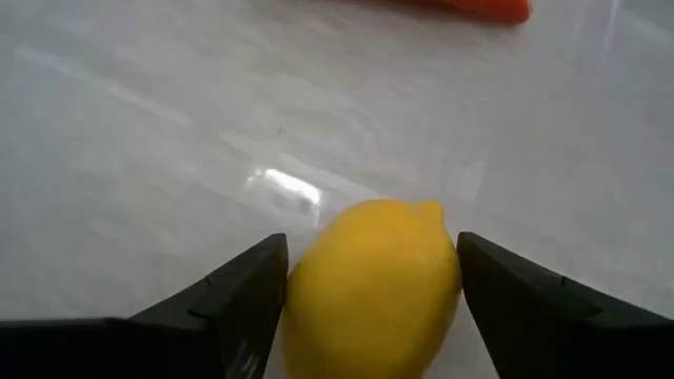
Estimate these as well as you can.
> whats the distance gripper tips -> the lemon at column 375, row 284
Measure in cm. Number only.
1.8
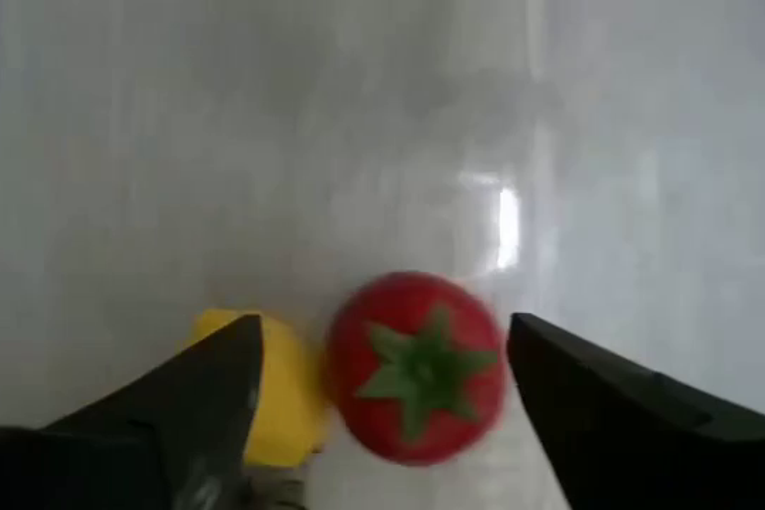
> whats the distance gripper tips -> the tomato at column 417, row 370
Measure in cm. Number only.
3.7
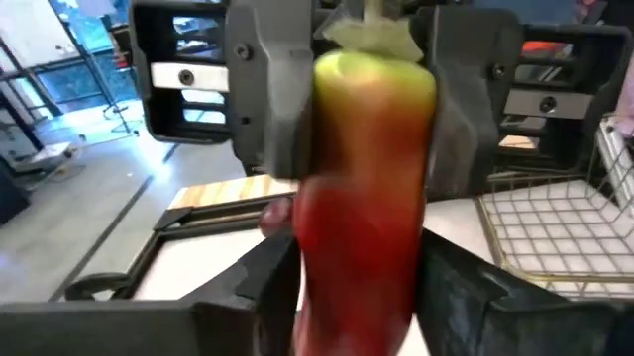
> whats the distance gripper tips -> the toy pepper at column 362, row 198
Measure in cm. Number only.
3.4
